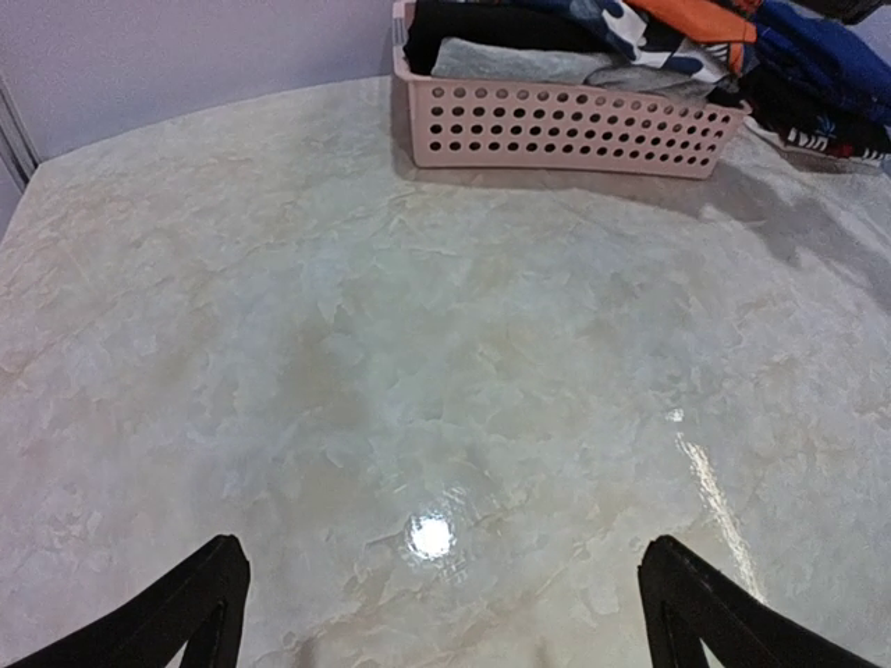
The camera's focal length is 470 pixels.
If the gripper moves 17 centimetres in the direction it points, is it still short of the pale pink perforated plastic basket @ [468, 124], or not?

yes

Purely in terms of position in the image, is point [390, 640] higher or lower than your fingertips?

lower

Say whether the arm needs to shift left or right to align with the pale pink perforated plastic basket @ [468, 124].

right

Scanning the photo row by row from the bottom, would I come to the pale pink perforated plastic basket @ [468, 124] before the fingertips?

no

